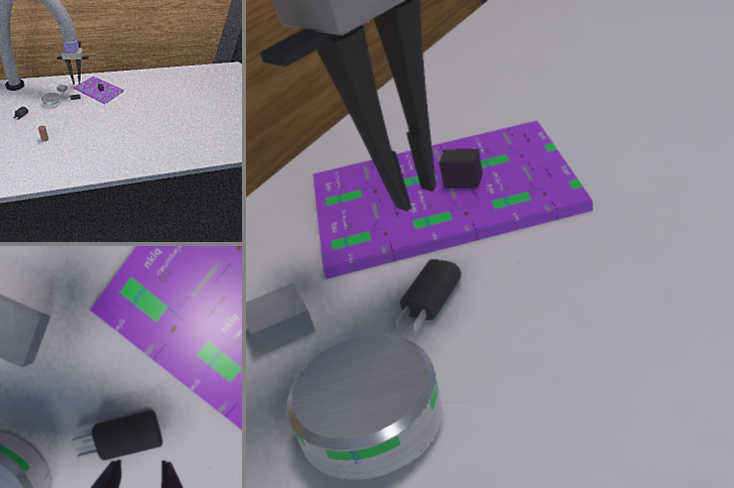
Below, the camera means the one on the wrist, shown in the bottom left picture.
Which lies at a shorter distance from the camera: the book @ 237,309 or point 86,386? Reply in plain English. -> The book @ 237,309, it seems.
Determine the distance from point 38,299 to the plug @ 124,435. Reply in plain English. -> I get 11.0 cm.
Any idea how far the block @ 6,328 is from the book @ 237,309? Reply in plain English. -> 14.9 cm
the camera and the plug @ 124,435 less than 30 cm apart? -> Yep
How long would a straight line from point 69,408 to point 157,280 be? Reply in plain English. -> Around 11.0 cm, point to point.
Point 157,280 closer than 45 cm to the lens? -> Yep
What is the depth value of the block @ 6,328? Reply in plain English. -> Close to 20.7 cm.
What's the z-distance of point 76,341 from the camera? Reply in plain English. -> I'd estimate 22.4 cm.
